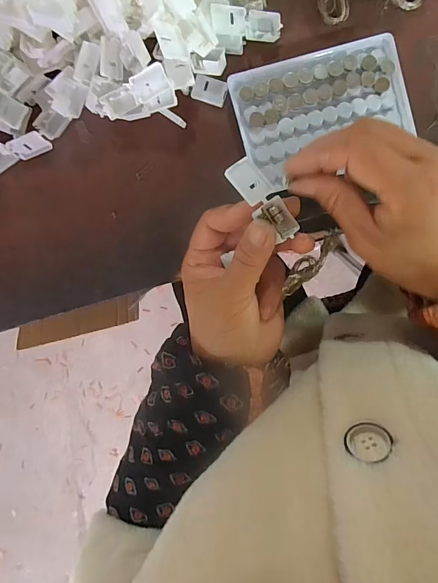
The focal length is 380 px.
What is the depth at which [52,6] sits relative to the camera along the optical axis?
216mm

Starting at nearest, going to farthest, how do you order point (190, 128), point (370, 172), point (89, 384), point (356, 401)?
point (370, 172), point (356, 401), point (190, 128), point (89, 384)

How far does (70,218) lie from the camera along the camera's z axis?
32.2cm

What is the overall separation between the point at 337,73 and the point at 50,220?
25.9 cm

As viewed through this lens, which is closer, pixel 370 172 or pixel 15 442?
pixel 370 172

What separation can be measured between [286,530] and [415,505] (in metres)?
0.065

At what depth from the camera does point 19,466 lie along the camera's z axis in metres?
1.217

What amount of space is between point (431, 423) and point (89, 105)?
0.305 m

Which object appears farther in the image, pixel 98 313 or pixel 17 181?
pixel 98 313

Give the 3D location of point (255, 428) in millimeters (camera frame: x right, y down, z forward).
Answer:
(25, 86, 255)

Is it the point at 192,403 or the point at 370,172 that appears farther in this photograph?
the point at 192,403

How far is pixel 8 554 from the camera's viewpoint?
126.9 cm

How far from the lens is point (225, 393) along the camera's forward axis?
0.852ft

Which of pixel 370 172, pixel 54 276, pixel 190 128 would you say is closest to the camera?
pixel 370 172

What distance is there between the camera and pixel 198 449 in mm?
284

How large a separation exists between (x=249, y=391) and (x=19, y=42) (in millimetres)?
294

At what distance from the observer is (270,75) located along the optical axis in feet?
0.880

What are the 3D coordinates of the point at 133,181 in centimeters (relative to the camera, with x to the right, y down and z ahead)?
(-6.9, -9.2, 30.8)

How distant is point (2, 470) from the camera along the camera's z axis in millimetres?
1227

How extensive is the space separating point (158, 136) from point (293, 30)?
138 mm

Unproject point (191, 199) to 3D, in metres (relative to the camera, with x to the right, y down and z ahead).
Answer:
(-0.022, -0.077, 0.307)

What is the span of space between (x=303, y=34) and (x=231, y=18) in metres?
0.060

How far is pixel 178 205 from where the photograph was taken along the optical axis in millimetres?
308
